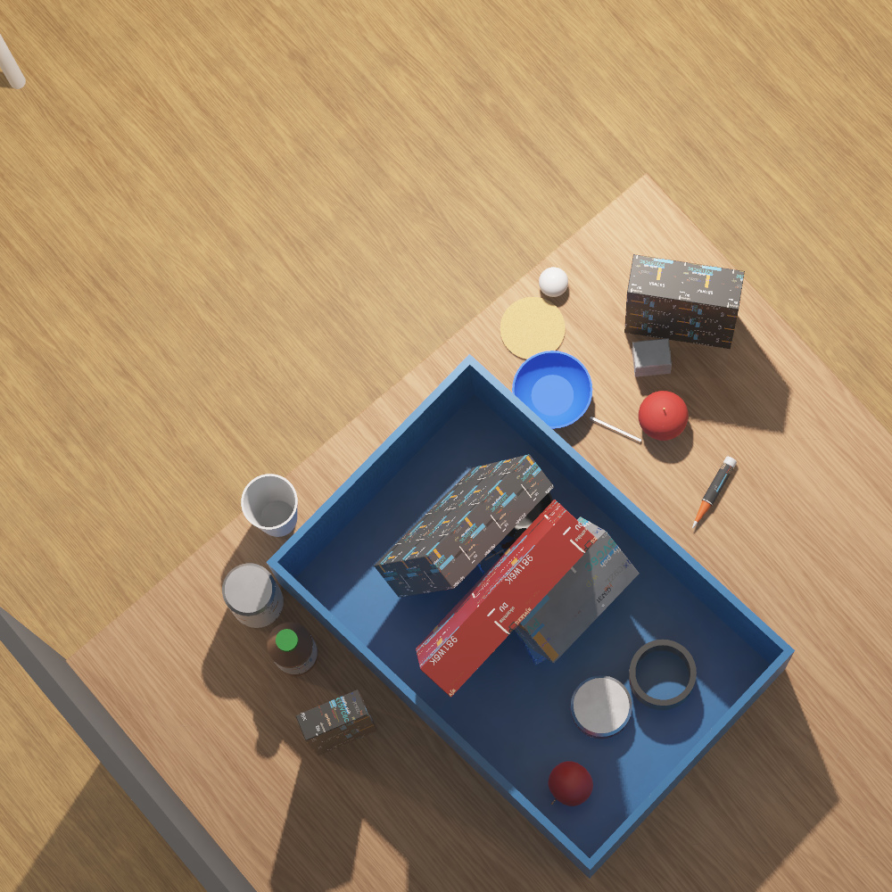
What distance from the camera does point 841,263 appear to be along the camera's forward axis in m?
4.56

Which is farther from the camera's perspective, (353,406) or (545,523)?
(353,406)

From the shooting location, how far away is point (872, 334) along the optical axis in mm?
4526

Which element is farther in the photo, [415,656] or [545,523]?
[415,656]

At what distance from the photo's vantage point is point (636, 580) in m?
3.78

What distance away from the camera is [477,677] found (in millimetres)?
3757

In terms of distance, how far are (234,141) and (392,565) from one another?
4.133ft

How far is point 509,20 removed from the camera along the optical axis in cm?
468.4

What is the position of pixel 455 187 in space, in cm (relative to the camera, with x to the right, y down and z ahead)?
(1.6, -44.5, 462.0)

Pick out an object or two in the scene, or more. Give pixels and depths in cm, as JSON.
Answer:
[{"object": "block", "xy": [651, 357], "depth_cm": 379.8}, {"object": "box", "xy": [577, 597], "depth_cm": 363.2}]

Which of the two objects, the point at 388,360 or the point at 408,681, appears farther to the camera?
the point at 388,360

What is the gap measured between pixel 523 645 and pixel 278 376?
0.97m

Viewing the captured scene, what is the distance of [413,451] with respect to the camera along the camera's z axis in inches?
149.99

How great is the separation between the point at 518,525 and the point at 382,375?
0.81m

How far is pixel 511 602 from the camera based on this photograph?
3452 millimetres

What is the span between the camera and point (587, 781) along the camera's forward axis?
12.025 feet

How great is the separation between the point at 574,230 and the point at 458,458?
0.88 metres

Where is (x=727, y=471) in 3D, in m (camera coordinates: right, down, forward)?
(0.398, 0.036, 3.793)
